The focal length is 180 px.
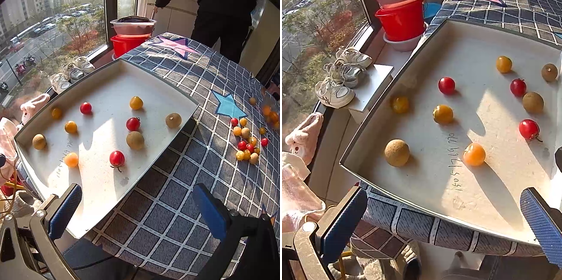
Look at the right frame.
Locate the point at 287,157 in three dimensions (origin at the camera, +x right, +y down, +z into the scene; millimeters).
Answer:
(-251, 33, 274)

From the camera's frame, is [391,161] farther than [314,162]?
No

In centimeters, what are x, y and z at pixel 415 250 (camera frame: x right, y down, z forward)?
(-3.1, 37.9, 55.0)

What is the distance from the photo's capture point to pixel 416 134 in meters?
0.208

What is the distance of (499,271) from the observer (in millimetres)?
202

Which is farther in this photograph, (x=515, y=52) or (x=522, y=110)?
(x=515, y=52)

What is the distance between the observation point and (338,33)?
949 millimetres

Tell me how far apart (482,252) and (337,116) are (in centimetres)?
89.9

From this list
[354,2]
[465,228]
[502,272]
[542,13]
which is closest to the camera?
[465,228]

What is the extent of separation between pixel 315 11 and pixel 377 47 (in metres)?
0.542

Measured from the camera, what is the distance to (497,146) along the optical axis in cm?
18.4

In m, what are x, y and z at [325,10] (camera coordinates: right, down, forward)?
(-0.606, -0.758, 0.792)

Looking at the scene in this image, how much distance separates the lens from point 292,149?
2.143ft

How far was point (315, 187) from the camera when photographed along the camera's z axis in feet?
2.437

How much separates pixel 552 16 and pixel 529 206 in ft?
1.613

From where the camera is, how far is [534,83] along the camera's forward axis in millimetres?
217

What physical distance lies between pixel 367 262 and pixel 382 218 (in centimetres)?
31.1

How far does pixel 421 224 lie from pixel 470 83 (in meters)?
0.183

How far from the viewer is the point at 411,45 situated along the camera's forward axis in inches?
44.74

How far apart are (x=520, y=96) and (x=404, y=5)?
1.039m

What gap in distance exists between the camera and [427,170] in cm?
18.6

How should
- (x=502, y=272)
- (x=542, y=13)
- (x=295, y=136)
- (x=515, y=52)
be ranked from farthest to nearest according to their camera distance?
(x=295, y=136) > (x=542, y=13) > (x=515, y=52) > (x=502, y=272)

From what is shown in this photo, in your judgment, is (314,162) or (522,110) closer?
(522,110)
